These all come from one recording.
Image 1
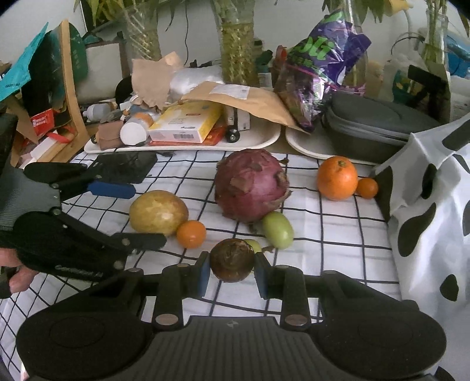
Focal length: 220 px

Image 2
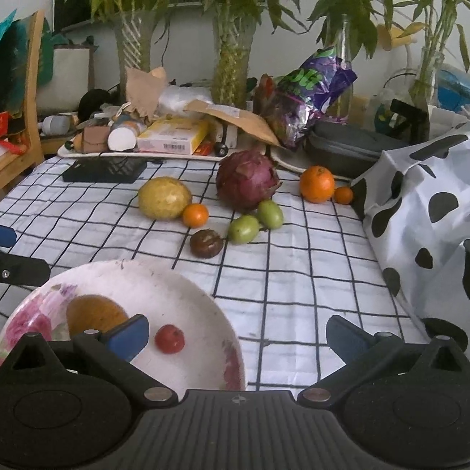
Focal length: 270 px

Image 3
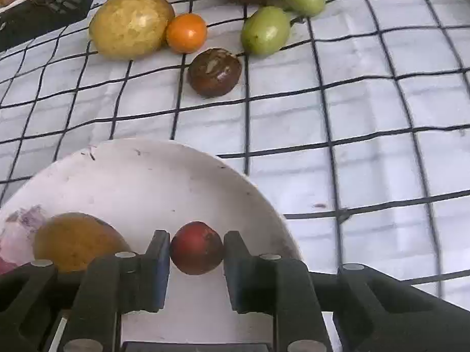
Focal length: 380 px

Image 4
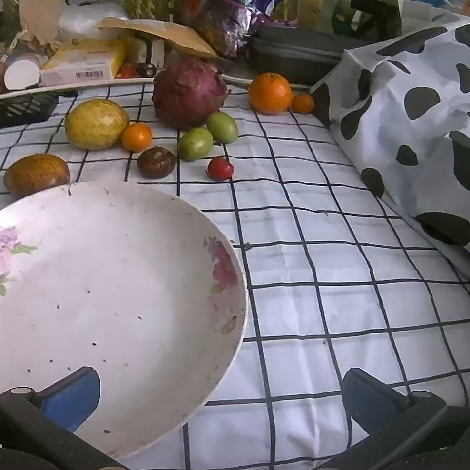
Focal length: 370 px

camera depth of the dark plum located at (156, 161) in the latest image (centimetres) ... 30.9
